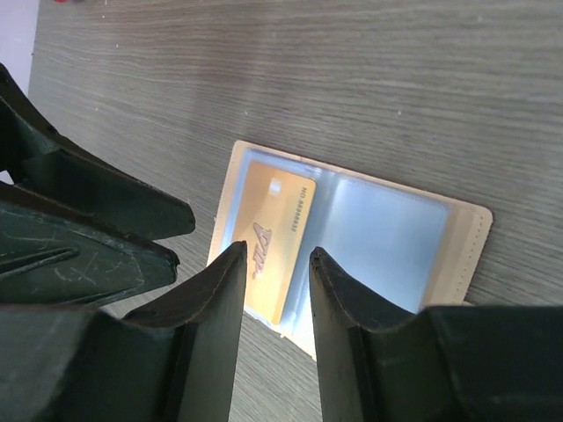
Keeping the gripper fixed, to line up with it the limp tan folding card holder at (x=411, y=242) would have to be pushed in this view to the left.
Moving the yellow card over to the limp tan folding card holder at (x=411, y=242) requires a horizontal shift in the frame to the right.
